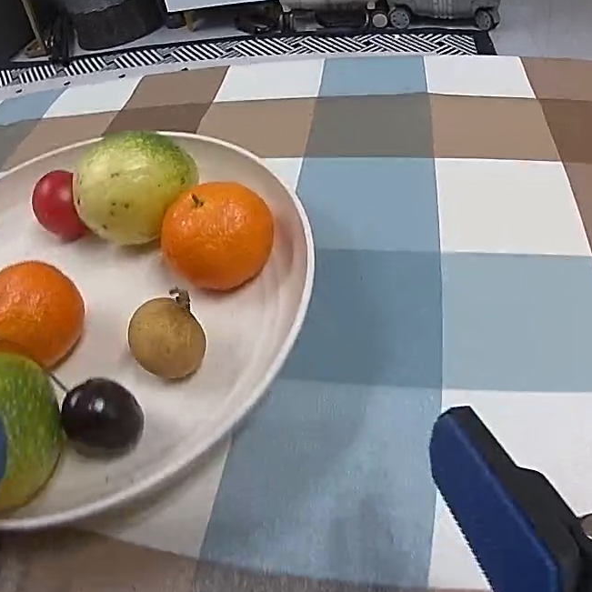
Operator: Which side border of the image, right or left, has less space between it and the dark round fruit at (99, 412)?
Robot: left
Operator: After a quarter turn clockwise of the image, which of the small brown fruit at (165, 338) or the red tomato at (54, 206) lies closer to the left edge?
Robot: the small brown fruit
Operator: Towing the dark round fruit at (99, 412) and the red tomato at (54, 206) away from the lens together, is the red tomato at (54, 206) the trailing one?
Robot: no
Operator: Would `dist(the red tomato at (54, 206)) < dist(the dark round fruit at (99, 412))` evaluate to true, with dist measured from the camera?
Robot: no
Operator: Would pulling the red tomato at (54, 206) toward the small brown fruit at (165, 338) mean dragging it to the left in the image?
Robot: no
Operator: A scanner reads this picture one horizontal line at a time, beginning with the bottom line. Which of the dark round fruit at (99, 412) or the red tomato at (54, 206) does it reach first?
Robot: the dark round fruit
